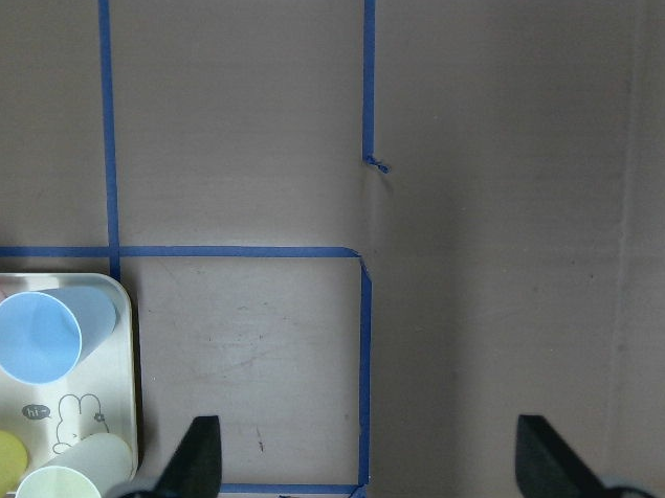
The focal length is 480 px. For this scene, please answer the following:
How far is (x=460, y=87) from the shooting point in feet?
1.43

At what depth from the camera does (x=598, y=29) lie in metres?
0.43

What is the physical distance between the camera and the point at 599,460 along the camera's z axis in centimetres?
47.3

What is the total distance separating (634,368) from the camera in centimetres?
46.2

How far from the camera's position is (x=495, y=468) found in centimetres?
47.6

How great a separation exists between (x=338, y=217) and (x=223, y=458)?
26.5 centimetres

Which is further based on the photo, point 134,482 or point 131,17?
point 134,482

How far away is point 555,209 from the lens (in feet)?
1.46

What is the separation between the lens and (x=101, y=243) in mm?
458

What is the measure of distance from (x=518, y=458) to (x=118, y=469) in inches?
16.55

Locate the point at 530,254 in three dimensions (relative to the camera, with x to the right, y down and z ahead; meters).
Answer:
(0.185, 0.005, 0.451)

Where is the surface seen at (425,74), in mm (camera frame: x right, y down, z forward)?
(84, -157, 434)

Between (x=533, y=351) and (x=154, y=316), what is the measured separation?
1.196 ft

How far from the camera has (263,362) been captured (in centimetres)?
46.7

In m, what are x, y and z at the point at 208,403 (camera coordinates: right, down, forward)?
(-0.121, 0.151, 0.474)

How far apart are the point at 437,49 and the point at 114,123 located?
0.984ft

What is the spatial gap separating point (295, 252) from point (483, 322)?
0.19 metres

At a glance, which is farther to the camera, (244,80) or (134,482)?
(134,482)

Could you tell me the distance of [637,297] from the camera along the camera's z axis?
1.489ft

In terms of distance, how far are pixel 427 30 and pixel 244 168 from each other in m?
0.21
